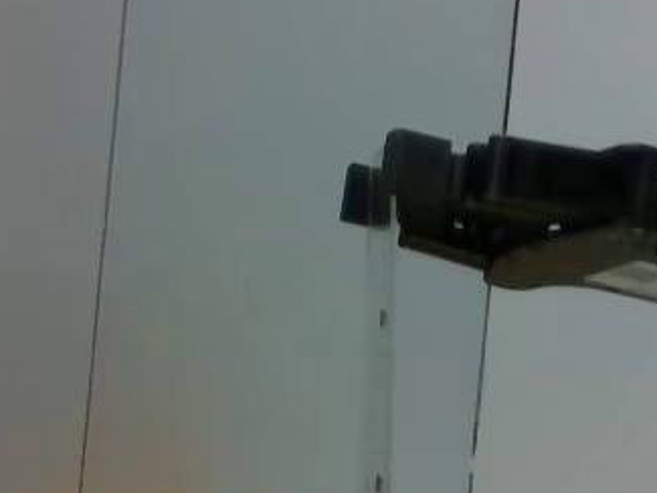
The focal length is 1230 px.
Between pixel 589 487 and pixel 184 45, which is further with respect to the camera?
pixel 589 487

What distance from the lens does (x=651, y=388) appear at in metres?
0.855

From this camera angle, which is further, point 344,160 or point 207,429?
point 344,160

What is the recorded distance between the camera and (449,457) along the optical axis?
885 mm

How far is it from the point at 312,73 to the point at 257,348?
16.3cm

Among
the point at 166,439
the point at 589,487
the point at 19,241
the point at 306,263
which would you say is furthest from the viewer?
the point at 589,487

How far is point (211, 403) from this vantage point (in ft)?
2.157

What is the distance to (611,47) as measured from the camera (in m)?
0.897

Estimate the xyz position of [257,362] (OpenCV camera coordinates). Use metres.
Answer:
(-0.040, 0.066, 0.691)

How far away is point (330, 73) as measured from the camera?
739mm

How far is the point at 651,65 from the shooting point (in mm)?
881

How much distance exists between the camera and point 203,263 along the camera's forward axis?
0.646 meters

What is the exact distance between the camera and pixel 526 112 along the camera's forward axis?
3.025 ft

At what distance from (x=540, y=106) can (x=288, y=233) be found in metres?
0.287

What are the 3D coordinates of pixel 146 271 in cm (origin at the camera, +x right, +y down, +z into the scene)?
(-9.1, 1.2, 61.0)

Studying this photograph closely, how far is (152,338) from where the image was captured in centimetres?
61.5

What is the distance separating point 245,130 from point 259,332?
0.113m

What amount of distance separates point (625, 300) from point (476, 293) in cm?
10.2

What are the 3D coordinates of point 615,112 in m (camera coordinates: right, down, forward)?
(0.198, -0.092, 0.890)

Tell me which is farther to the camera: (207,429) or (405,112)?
(405,112)

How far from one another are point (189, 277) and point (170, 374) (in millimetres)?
52

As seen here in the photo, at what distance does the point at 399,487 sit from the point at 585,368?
160 millimetres

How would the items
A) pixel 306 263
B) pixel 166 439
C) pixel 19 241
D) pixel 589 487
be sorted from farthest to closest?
pixel 589 487 → pixel 306 263 → pixel 166 439 → pixel 19 241
